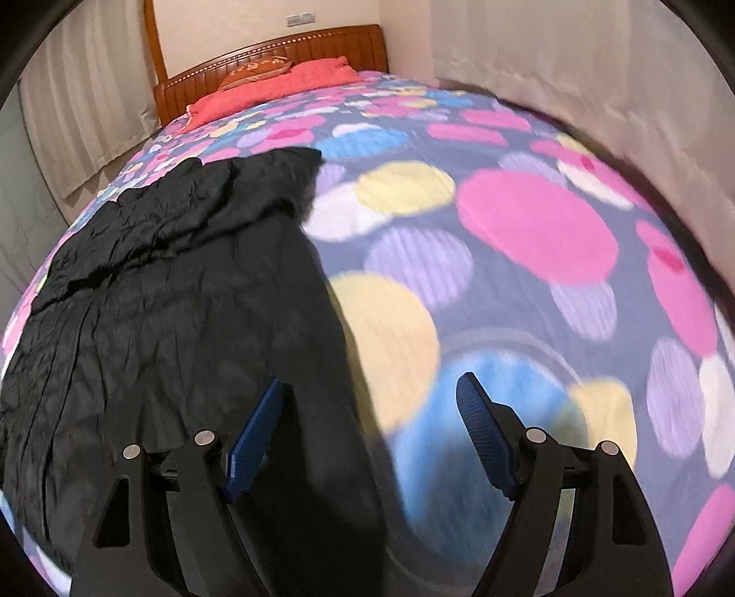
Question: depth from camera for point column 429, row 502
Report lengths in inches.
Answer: approx. 4.1 inches

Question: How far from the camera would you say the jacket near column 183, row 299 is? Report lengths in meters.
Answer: approx. 0.159 meters

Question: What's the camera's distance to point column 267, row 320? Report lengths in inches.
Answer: approx. 5.8 inches

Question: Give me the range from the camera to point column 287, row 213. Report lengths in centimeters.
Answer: approx. 22.1 centimeters

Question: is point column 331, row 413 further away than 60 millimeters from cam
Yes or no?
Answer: yes

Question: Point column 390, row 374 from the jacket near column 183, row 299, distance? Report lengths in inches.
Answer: approx. 5.6 inches

